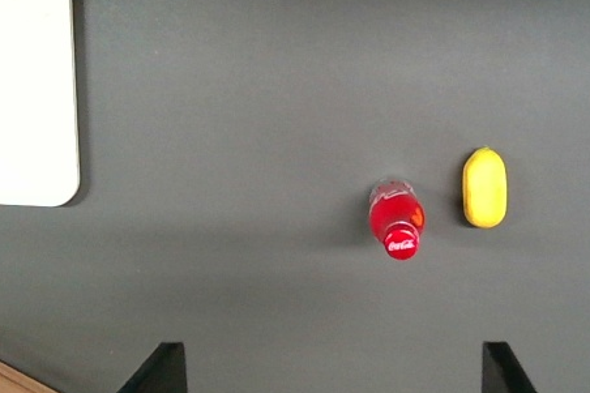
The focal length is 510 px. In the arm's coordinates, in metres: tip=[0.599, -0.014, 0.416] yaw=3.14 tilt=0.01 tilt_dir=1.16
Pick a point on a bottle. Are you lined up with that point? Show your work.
Bottle: at (396, 210)
Where the gripper would land: (355, 173)
Gap right in the image ≈ 0.038 m
Gap up in the image ≈ -0.015 m
Image right, in the arm's axes = (cos(yaw), sin(yaw)) = (cos(3.14), sin(3.14)) = (-1.000, 0.002)
Image up, in the arm's axes = (-sin(yaw), cos(yaw)) = (-0.002, -1.000)
Move = gap right · image right + gap up · image up = 0.038 · (-1.000, 0.002) + (-0.015) · (-0.002, -1.000) = (-0.038, 0.015) m
Target = tip + move = (0.599, -0.014) + (-0.038, 0.015) = (0.561, 0.001) m
Length of the move = √((-0.038)² + 0.015²) = 0.041 m
Lined up (within 0.02 m)? 0.041 ≥ 0.02, so no
